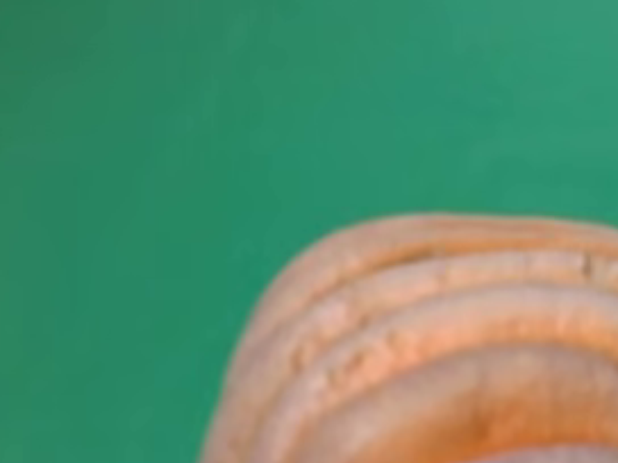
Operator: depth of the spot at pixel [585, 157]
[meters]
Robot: Approx. 0.340 meters
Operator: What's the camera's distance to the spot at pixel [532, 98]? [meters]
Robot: Approx. 0.363 meters
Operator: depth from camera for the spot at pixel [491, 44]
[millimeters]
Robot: Approx. 388 millimeters
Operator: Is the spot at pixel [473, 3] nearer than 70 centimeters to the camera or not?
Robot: Yep
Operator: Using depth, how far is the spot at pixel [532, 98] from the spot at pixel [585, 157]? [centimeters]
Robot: Approx. 3.0 centimeters
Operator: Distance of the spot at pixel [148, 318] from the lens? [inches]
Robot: Approx. 13.0 inches
